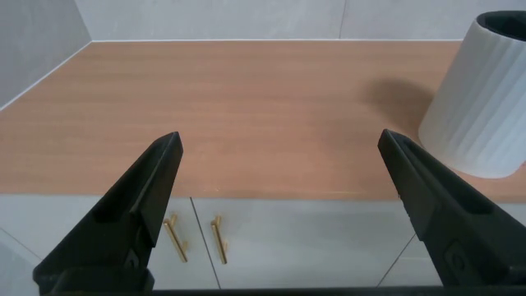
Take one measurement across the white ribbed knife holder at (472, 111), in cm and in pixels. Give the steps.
Physical span ≈ 21.8 cm
Edge pixels: (472, 24), (472, 174)
Span in the image = 174 - 24 = 150 px
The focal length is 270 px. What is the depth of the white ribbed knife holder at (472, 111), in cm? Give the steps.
Depth = focal length × physical span / span in the image = 270 × 21.8 / 150 = 39.2 cm
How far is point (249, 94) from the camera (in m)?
0.599
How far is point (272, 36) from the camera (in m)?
0.851
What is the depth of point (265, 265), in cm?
62.4
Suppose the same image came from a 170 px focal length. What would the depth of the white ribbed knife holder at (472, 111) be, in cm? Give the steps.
Depth = focal length × physical span / span in the image = 170 × 21.8 / 150 = 24.7 cm
